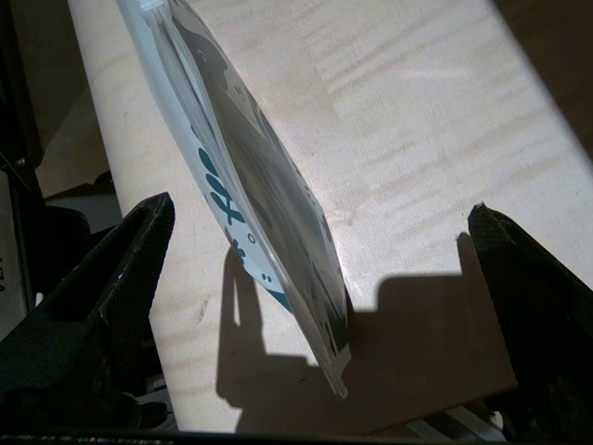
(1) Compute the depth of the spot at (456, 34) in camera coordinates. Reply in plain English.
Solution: It's roughly 17.8 cm from the lens.
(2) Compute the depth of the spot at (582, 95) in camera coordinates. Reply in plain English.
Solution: It's roughly 16.3 cm from the lens.
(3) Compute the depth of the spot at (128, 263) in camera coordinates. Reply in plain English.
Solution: It's roughly 8.9 cm from the lens.
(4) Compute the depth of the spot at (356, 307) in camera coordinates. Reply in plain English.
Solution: It's roughly 16.7 cm from the lens.
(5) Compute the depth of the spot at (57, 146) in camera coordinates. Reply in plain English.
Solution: It's roughly 124.7 cm from the lens.
